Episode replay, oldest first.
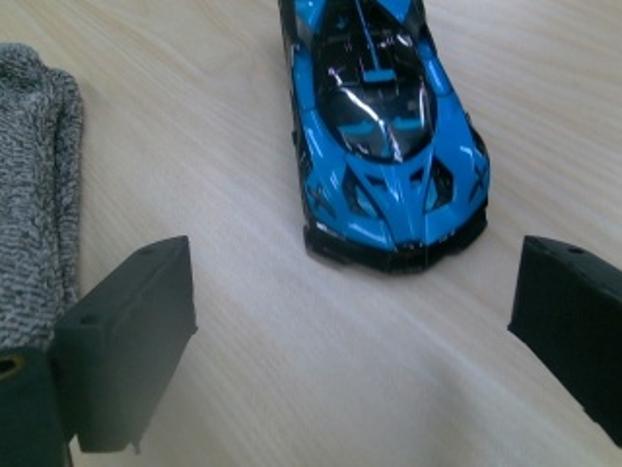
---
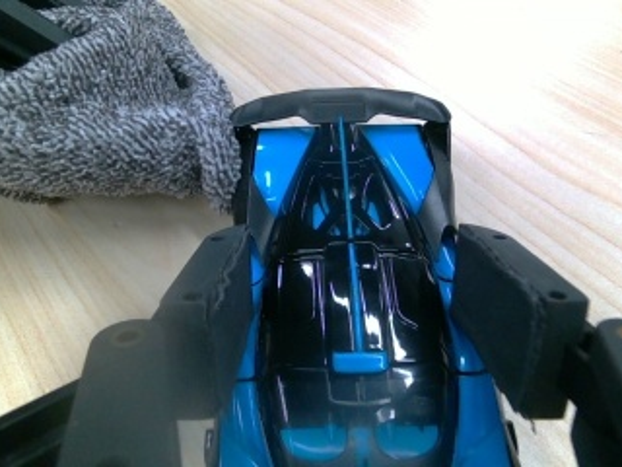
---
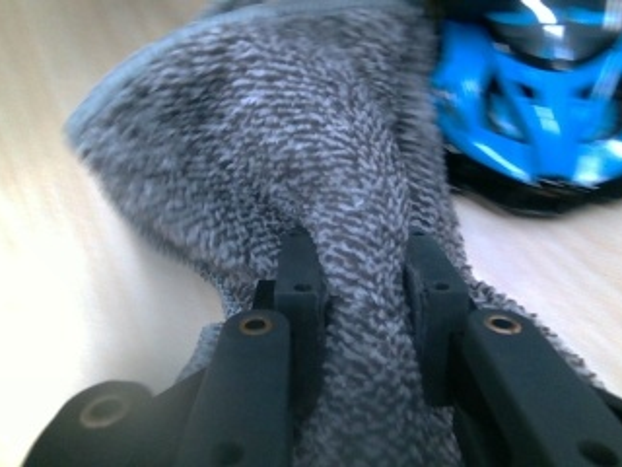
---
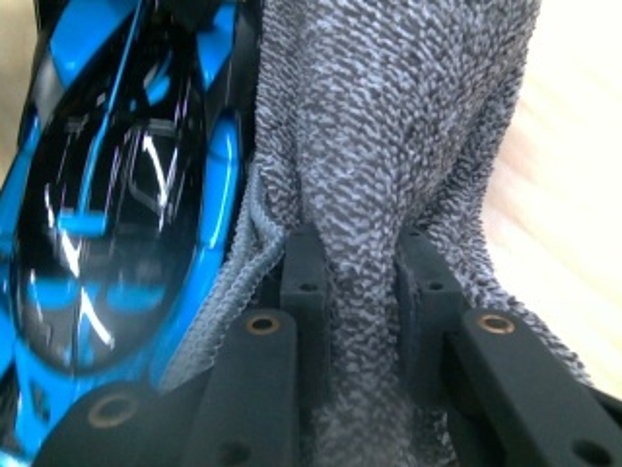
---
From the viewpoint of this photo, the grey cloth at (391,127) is 7.6cm away.
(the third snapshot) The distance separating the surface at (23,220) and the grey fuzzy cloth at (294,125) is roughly 11.6cm.
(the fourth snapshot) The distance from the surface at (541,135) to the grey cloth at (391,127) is 8.7cm.
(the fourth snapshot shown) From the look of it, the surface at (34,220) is 10.4cm from the camera.
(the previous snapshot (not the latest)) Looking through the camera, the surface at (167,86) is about 8.6cm away.
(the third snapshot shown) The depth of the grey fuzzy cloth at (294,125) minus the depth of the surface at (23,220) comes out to -6.0cm.
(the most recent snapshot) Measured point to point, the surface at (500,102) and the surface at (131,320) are 9.9cm apart.
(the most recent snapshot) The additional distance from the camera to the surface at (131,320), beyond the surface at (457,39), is 2.0cm.
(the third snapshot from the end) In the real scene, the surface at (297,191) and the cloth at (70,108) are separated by 6.9cm, point to point.
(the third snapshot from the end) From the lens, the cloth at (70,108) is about 11.7cm away.
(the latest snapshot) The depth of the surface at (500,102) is 9.7cm.
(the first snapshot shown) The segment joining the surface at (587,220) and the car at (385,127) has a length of 8.4cm.
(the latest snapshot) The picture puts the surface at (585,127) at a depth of 13.7cm.
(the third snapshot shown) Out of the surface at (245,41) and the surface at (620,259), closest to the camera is the surface at (245,41).
